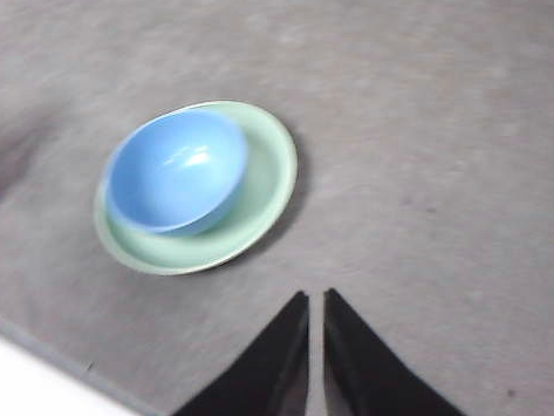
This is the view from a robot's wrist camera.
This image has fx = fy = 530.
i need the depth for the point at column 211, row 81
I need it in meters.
~0.631 m.
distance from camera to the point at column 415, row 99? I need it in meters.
~0.547 m.
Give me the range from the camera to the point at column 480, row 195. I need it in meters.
~0.475 m.
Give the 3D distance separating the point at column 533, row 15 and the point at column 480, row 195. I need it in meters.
~0.246 m.
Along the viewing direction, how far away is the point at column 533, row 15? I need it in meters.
~0.569 m.
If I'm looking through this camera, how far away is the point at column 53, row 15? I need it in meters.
~0.764 m.
